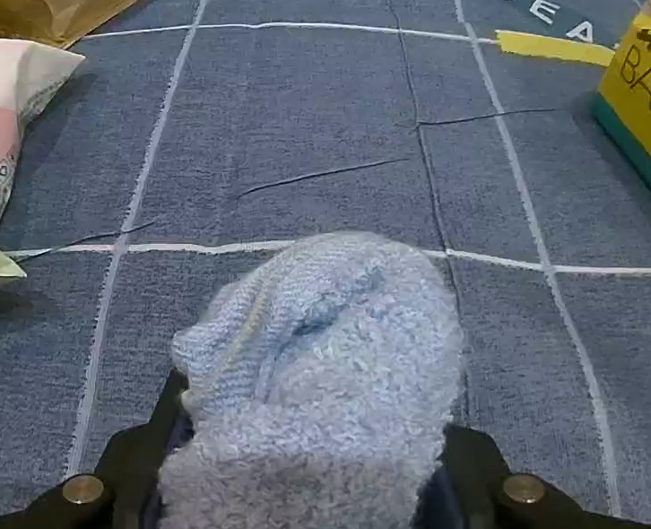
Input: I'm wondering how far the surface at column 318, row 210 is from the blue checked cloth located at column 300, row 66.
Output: about 7.5 cm
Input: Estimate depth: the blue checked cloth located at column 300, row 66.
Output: about 20.3 cm
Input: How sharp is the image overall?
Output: Slightly soft and grainy
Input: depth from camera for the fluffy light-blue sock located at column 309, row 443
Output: about 7.8 cm
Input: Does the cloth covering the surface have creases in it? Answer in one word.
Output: Yes
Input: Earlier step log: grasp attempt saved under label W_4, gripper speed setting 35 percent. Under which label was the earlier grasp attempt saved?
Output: The grasp attempt was saved under label W_4.
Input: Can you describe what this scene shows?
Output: A fluffy, pale blue fabric item sits at the gripper, with dark gripper parts on both sides of it. Behind it is a blue-grey cloth with white lines forming a grid. Parts of a few packages or other items show at the edges, including a yellow and green one at the right.
